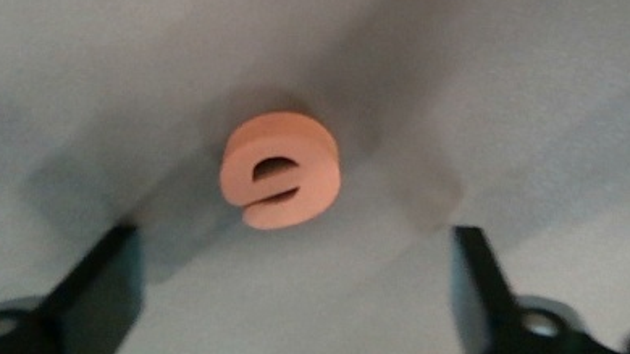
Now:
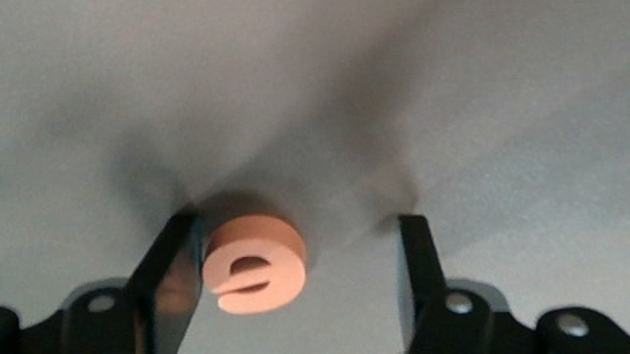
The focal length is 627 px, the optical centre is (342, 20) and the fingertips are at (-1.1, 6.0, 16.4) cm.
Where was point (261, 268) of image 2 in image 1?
[289, 171]
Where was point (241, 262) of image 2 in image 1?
[265, 165]
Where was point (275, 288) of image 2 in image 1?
[307, 195]
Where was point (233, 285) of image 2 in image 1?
[258, 194]
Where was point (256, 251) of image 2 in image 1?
[282, 151]
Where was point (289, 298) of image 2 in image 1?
[324, 205]
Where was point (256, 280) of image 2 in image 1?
[284, 186]
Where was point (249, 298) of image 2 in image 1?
[278, 208]
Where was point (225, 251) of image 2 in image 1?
[245, 153]
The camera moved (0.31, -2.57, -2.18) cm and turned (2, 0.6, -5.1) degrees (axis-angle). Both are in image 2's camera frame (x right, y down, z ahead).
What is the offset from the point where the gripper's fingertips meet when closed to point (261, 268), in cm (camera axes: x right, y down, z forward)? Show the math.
Match in image 1: (289, 171)
Lens distortion: small
With the camera's turn undone = (289, 171) rotated by (-2, -0.6, 5.1) degrees = (268, 189)
Shift in y = 189 - 268 = -79 px
Pixels from centre = 189 - 20 = 169 px
Depth = (focal length * move down - pixels from centre * move ahead) / shift = (627 * (-2.57) - 169 * (-2.18)) / (-79) = (-1611.39 - (-368.42)) / (-79) = -1242.97 / (-79) = 15.7 cm
Right of the camera = (x - centre x) * depth / focal length = (261 - 342) * 15.7 / 627 = -2.0 cm
Down from the camera = (y - centre y) * depth / focal length = (268 - 20) * 15.7 / 627 = 6.2 cm
From the fingertips = (right, down, depth) - fingertips = (-2.0, 6.2, 15.7) - (-1.1, 6.0, 16.4) = (-0.9, 0.2, -0.7) cm
Would closing now pinch that exact spot? yes
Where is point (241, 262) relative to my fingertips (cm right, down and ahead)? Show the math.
Match in image 1: (265, 165)
Lens distortion: small
With the camera's turn undone = (265, 165) rotated by (-2, -0.6, 5.1) degrees = (244, 181)
Shift in y = 181 - 262 = -81 px
Pixels from centre = 181 - 20 = 161 px
Depth = (focal length * move down - pixels from centre * move ahead) / shift = (627 * (-2.57) - 161 * (-2.18)) / (-81) = (-1611.39 - (-350.98)) / (-81) = -1260.41 / (-81) = 15.6 cm
Right of the camera = (x - centre x) * depth / focal length = (241 - 342) * 15.6 / 627 = -2.5 cm
Down from the camera = (y - centre y) * depth / focal length = (262 - 20) * 15.6 / 627 = 6.0 cm
From the fingertips = (right, down, depth) - fingertips = (-2.5, 6.0, 15.6) - (-1.1, 6.0, 16.4) = (-1.4, 0.0, -0.8) cm
Would closing now pinch that exact spot? yes
